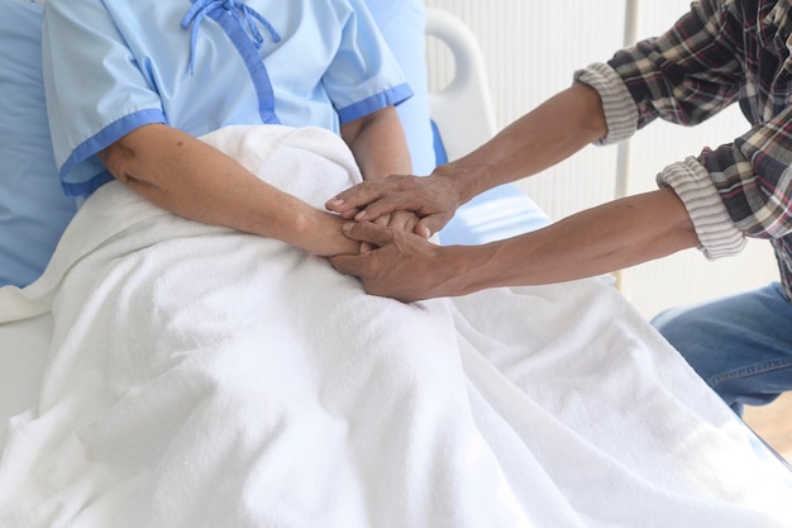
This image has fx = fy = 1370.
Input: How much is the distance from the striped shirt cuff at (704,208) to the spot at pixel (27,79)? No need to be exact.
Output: 86 cm
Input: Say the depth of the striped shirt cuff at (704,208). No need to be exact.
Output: 148 cm
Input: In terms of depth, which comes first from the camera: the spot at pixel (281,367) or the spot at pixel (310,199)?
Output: the spot at pixel (281,367)
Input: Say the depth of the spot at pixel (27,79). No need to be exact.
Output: 175 cm
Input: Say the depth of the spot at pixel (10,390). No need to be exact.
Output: 155 cm
